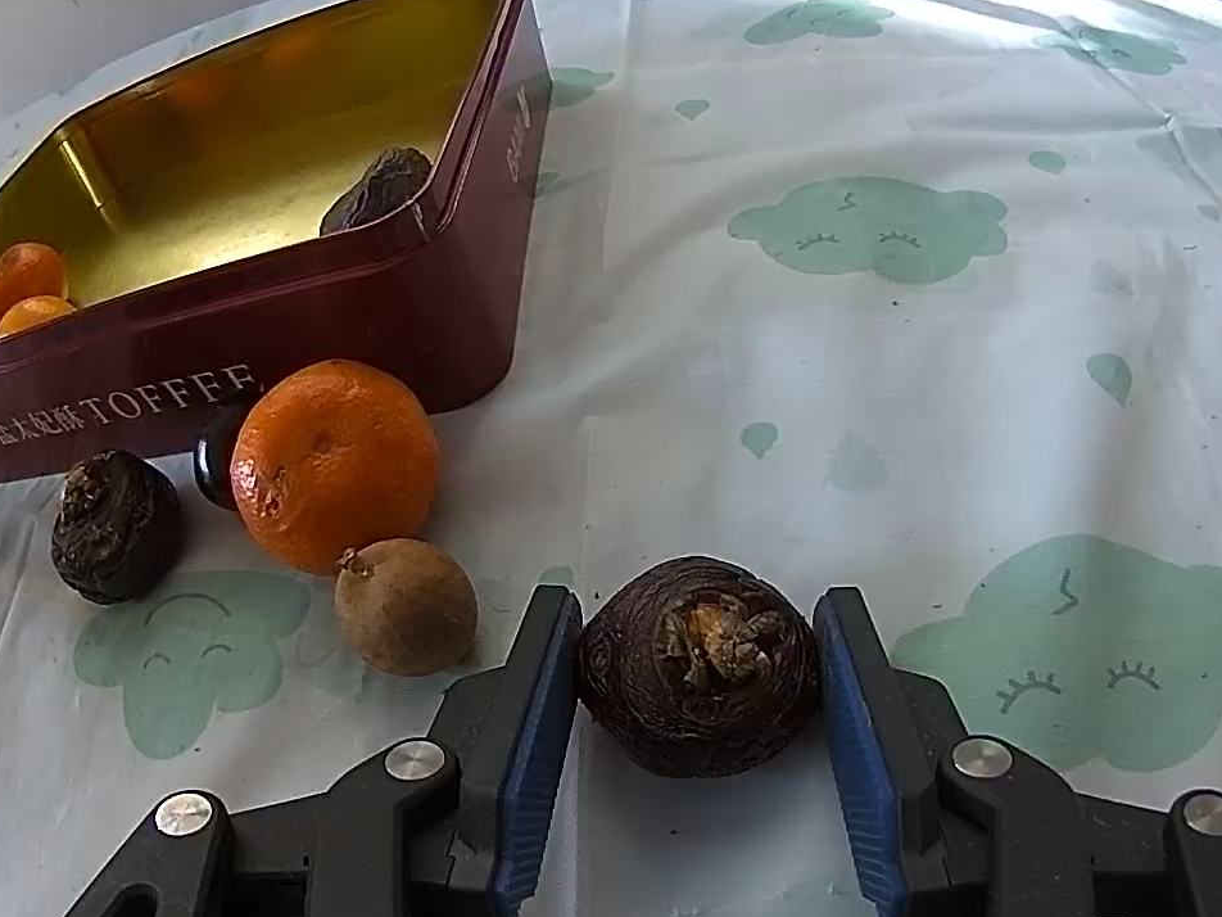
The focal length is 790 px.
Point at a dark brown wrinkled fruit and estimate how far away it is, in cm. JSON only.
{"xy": [697, 662], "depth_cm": 10.5}
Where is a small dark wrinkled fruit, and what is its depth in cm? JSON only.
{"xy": [120, 534], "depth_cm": 14.0}
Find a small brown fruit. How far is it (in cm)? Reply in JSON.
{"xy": [404, 599], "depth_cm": 11.9}
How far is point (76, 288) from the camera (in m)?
0.248
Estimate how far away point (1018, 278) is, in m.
0.179
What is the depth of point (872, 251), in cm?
19.1
